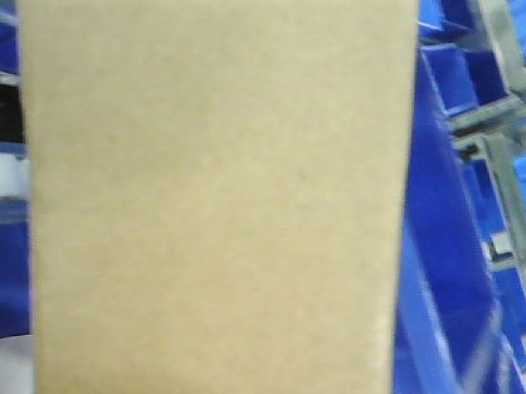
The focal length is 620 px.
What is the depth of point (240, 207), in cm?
7.6
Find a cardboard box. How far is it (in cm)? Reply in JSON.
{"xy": [213, 215], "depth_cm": 7.6}
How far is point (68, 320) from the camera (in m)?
0.083
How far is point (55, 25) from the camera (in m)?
0.085
